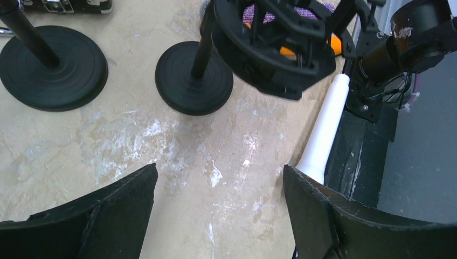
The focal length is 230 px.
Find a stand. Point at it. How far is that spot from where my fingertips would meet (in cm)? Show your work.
Where the fingertips would meet: pixel (219, 169), depth ≈ 14.8 cm
Stand: pixel (53, 60), depth ≈ 26.1 cm
Forward = object depth - fingertip depth = 26.1 - 14.8 = 11.3 cm
Right of the fingertips ≈ -19.6 cm
Down from the fingertips ≈ -10.5 cm
Total distance = √(forward² + right² + down²) = √(11.3² + (-19.6)² + (-10.5)²) = 24.9 cm
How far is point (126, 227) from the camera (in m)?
0.10
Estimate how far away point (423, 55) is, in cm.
30.6
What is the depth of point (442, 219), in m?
0.39
